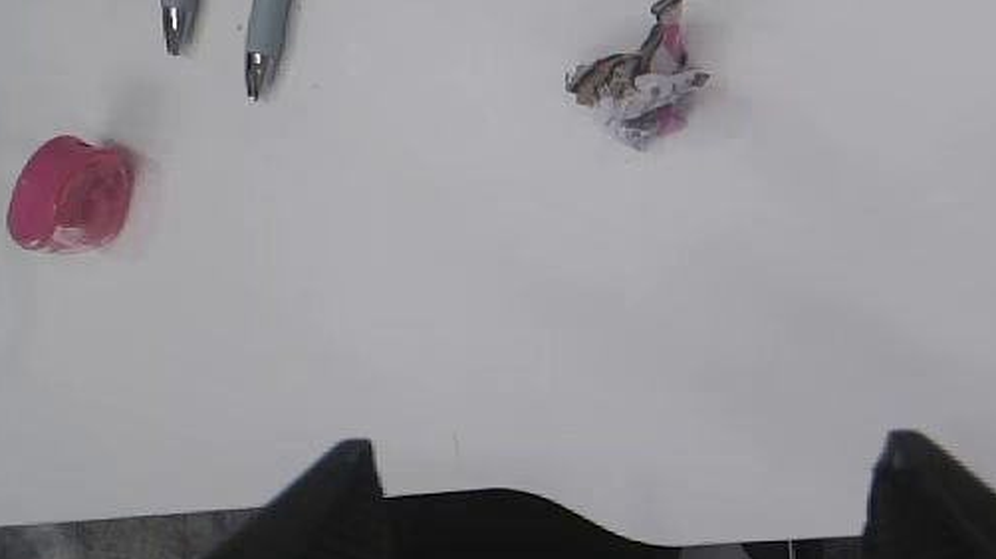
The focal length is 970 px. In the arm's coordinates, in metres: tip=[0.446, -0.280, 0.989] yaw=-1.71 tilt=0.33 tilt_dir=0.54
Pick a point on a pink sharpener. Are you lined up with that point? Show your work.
Pink sharpener: pixel (70, 191)
Going straight down, the gripper lands at: (738, 231)
Gap right in the picture ≈ -0.225 m
Gap up in the picture ≈ 0.011 m
Picture right, in the arm's axes = (cos(yaw), sin(yaw)) = (cos(-1.71), sin(-1.71)) = (-0.139, -0.990)
Picture up, in the arm's axes = (-sin(yaw), cos(yaw)) = (0.990, -0.139)
Move = gap right * picture right + gap up * picture up = -0.225 * (-0.139, -0.990) + 0.011 * (0.990, -0.139) = (0.042, 0.221) m
Goal = tip + move = (0.446, -0.280) + (0.042, 0.221) = (0.488, -0.059) m
Length of the move = sqrt(0.042^2 + 0.221^2) = 0.225 m
Lined up (within 0.02 m)? 0.225 >= 0.02, so no
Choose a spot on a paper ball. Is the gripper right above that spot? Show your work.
Paper ball: pixel (637, 76)
Going straight down, the gripper lands at: (738, 231)
Gap right in the picture ≈ -0.026 m
Gap up in the picture ≈ 0.050 m
Picture right, in the arm's axes = (cos(yaw), sin(yaw)) = (cos(-1.71), sin(-1.71)) = (-0.139, -0.990)
Picture up, in the arm's axes = (-sin(yaw), cos(yaw)) = (0.990, -0.139)
Move = gap right * picture right + gap up * picture up = -0.026 * (-0.139, -0.990) + 0.050 * (0.990, -0.139) = (0.053, 0.019) m
Goal = tip + move = (0.446, -0.280) + (0.053, 0.019) = (0.499, -0.261) m
Length of the move = sqrt(0.053^2 + 0.019^2) = 0.056 m
Lined up (within 0.02 m)? 0.056 >= 0.02, so no
